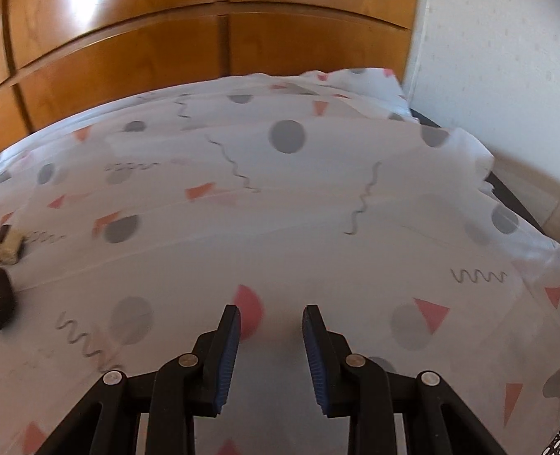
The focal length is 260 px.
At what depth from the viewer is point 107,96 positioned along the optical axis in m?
0.313

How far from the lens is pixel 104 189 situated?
0.671ft

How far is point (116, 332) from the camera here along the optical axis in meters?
0.116

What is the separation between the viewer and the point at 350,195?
0.201 m

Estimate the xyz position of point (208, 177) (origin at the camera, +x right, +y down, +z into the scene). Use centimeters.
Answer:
(-6.2, -4.4, 21.5)

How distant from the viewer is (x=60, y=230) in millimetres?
165

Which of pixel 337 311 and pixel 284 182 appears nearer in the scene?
pixel 337 311

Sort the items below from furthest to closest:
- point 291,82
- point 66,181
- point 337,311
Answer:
point 291,82, point 66,181, point 337,311

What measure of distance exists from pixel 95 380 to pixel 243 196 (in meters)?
0.166

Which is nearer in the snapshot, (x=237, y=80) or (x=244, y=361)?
(x=244, y=361)

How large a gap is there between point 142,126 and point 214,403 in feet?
0.989

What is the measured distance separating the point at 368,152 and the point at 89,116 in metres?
0.410

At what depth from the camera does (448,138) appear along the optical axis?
7.41 inches

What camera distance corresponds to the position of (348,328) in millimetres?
128

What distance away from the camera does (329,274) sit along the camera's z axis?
15.2 centimetres

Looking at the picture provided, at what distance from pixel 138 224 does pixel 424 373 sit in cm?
19.6

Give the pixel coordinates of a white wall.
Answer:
(504, 59)

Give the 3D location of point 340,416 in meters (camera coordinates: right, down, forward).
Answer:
(0.019, 0.058, 0.061)
